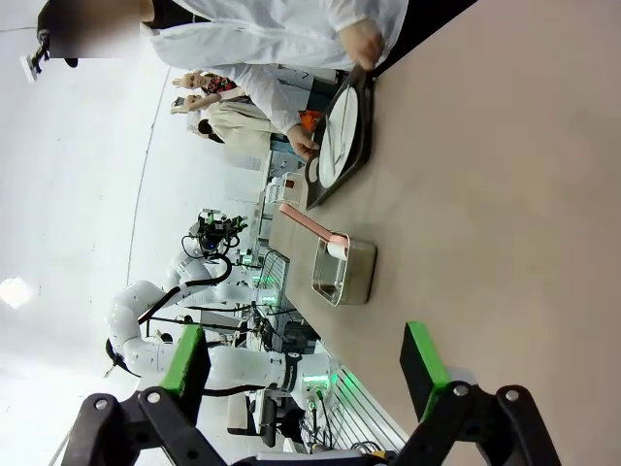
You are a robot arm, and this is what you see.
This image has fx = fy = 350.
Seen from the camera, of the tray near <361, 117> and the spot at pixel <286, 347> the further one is the spot at pixel <286, 347>.
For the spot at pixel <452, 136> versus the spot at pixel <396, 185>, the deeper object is the spot at pixel <396, 185>.
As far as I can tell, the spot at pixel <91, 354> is 152.6 in from the camera.
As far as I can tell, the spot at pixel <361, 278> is 22.7 in from the camera.
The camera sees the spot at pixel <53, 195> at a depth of 144.9 in.
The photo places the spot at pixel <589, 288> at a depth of 8.2 in.
